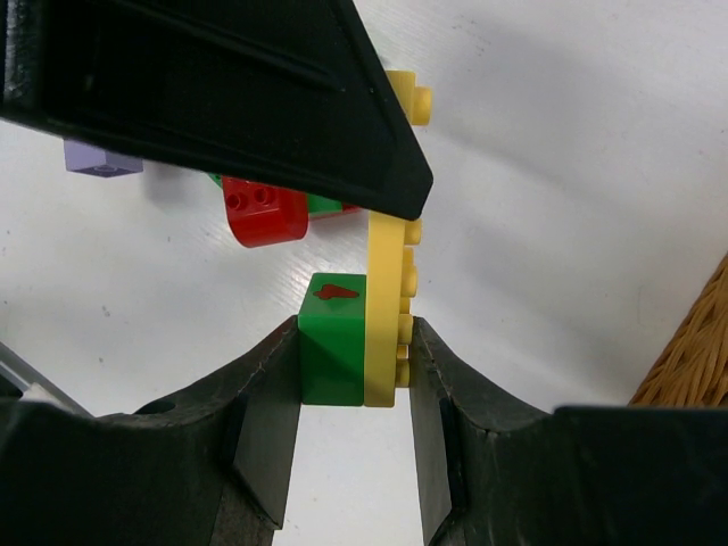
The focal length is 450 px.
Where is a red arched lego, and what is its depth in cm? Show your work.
Location: (266, 215)
Edge pixels: (226, 212), (307, 212)
Span in pixels = 307 − 226 = 81 px
Real span ≈ 4.4 cm
Distance = focal length × real span / span in pixels = 450 × 4.4 / 81 = 24.4 cm
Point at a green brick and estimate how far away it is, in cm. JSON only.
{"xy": [330, 323], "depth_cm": 12.7}
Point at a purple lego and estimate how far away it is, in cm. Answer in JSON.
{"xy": [87, 159], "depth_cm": 27.4}
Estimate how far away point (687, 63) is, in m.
0.24
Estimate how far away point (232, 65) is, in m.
0.08
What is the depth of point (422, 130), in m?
0.28
